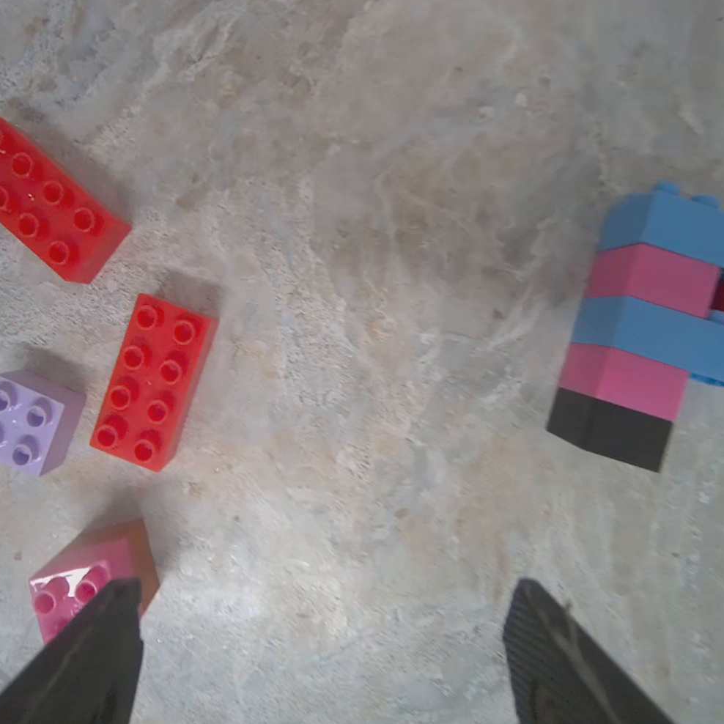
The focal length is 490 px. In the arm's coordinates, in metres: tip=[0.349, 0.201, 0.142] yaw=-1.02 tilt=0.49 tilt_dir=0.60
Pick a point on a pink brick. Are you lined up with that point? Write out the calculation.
Pink brick: pixel (645, 272)
Going straight down, the gripper lands at: (329, 447)
Error right in the picture ≈ 0.121 m
Error up in the picture ≈ 0.070 m
Picture right, in the arm's axes = (cos(yaw), sin(yaw)) = (cos(-1.02), sin(-1.02)) = (0.523, -0.852)
Picture up, in the arm's axes = (-sin(yaw), cos(yaw)) = (0.852, 0.523)
Move = error right · picture right + error up · picture up = 0.121 · (0.523, -0.852) + 0.070 · (0.852, 0.523) = (0.123, -0.066) m
Goal = tip + move = (0.349, 0.201) + (0.123, -0.066) = (0.472, 0.135) m
Length of the move = √(0.123² + (-0.066)²) = 0.140 m
Lined up (within 0.02 m)? 0.140 ≥ 0.02, so no
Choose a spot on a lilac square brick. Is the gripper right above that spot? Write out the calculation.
Lilac square brick: pixel (29, 415)
Going straight down, the gripper lands at: (329, 447)
Error right in the picture ≈ -0.124 m
Error up in the picture ≈ 0.016 m
Picture right, in the arm's axes = (cos(yaw), sin(yaw)) = (cos(-1.02), sin(-1.02)) = (0.523, -0.852)
Picture up, in the arm's axes = (-sin(yaw), cos(yaw)) = (0.852, 0.523)
Move = error right · picture right + error up · picture up = -0.124 · (0.523, -0.852) + 0.016 · (0.852, 0.523) = (-0.051, 0.114) m
Goal = tip + move = (0.349, 0.201) + (-0.051, 0.114) = (0.298, 0.315) m
Length of the move = √((-0.051)² + 0.114²) = 0.125 m
Lined up (within 0.02 m)? 0.125 ≥ 0.02, so no
